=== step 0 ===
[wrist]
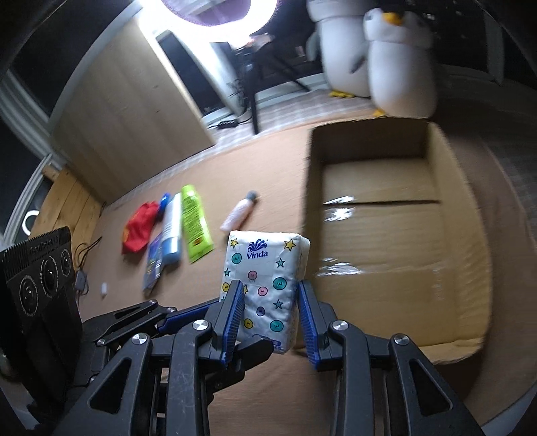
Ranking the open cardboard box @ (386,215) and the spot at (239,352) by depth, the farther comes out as the open cardboard box @ (386,215).
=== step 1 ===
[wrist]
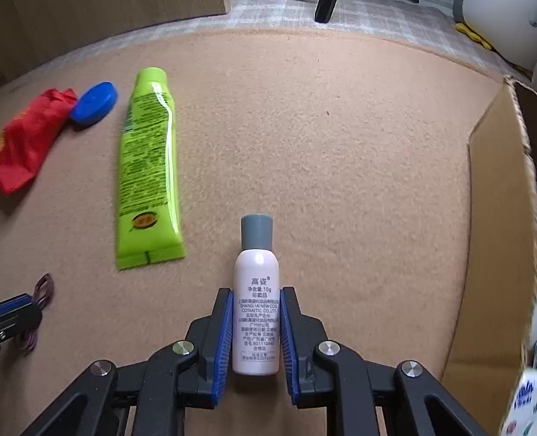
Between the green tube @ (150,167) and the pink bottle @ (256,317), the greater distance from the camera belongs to the green tube.
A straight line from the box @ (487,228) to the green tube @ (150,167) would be 0.199 m long.
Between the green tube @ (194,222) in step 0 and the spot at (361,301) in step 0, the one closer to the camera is the spot at (361,301) in step 0.
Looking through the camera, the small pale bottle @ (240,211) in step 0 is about 0.292 m away.
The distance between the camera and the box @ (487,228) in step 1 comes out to 0.108 m.
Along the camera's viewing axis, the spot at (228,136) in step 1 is 0.174 m out.
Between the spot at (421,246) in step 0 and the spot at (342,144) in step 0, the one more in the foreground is the spot at (421,246) in step 0.
